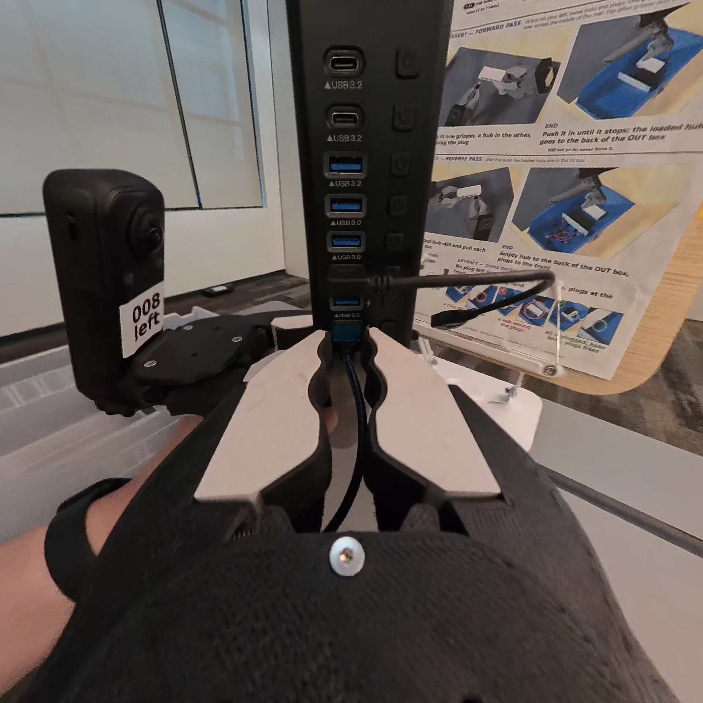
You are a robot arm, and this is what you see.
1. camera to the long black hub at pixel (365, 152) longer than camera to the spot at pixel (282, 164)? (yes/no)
no
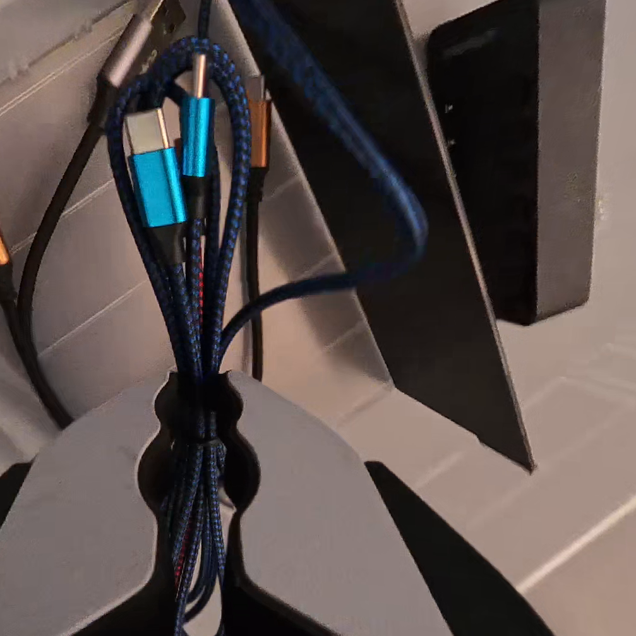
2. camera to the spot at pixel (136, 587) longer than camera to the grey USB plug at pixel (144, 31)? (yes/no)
no
